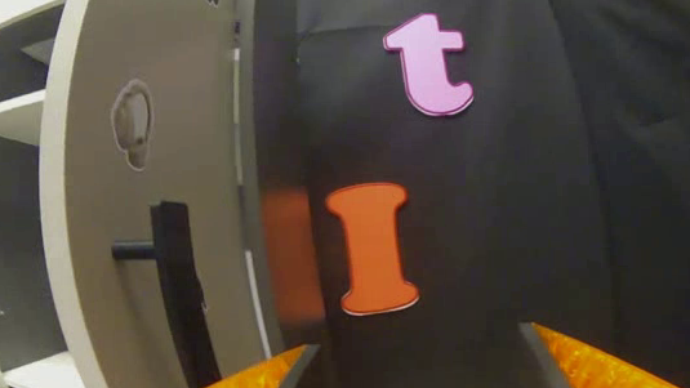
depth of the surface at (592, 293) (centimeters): 81.9
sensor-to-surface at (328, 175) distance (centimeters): 86.6
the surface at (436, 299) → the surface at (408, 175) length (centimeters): 31.3
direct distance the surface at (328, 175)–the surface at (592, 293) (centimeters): 68.8
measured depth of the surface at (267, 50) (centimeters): 46.0
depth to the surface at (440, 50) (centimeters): 89.0
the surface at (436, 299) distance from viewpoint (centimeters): 85.4
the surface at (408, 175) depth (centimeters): 86.7
